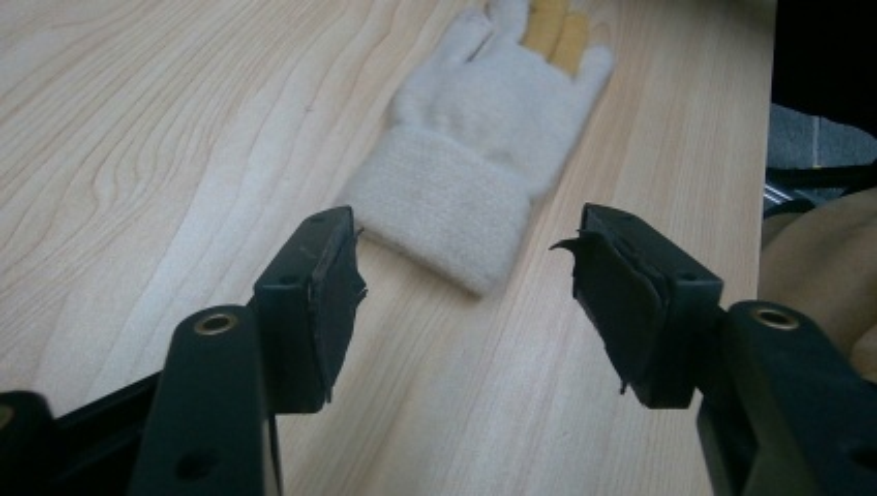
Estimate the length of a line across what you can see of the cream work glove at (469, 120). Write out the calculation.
Actual size: about 8.8 cm
Edge pixels: (402, 85), (559, 169)
Size in the image = sqrt((559 - 402)^2 + (169 - 85)^2) = 178 px
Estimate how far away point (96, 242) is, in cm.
16.8
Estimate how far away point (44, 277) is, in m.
0.16
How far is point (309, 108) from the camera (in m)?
0.21
